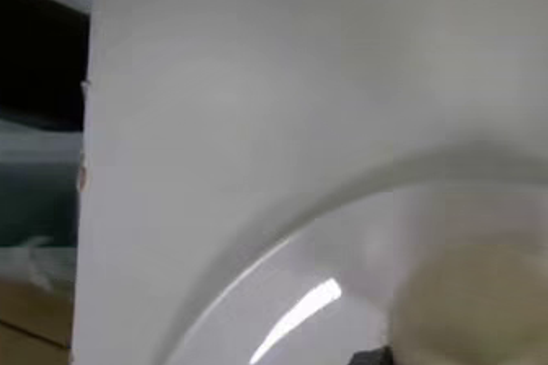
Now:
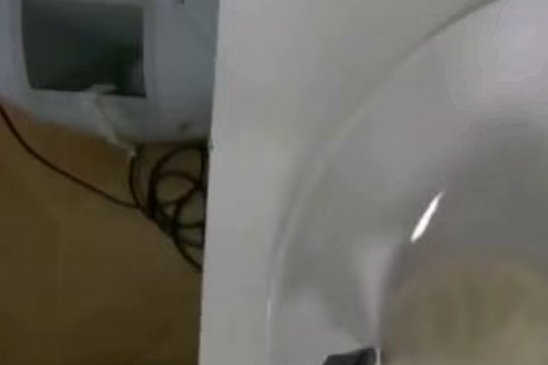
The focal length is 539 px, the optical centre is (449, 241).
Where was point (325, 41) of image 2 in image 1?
[172, 256]
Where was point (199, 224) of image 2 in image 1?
hidden
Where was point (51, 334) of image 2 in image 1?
out of view
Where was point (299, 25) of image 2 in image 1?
[149, 244]
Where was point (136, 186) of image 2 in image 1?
hidden
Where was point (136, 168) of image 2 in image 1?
hidden
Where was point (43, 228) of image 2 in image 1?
out of view
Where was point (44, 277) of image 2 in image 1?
out of view
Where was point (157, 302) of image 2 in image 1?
out of view
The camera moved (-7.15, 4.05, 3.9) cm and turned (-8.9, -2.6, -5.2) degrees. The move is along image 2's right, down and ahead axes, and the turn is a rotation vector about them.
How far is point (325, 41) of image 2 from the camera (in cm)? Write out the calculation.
Match in image 1: (172, 256)
Lens distortion: small
Corrected for the turn = (172, 256) rotated by (8.9, 2.6, 5.2) degrees = (203, 149)
Shift in x = 203 - 325 = -122 px
Pixels from centre = 203 - 449 = -246 px
Depth = (focal length · move right - pixels from centre · move ahead) / shift = (539 · (-7.15) - (-246) · 3.9) / (-122) = (-3853.85 - (-959.4)) / (-122) = -2894.45 / (-122) = 23.7 cm
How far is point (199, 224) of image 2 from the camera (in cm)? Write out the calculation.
Match in image 1: hidden, so can't triangulate
Depth ≈ 97.7 cm
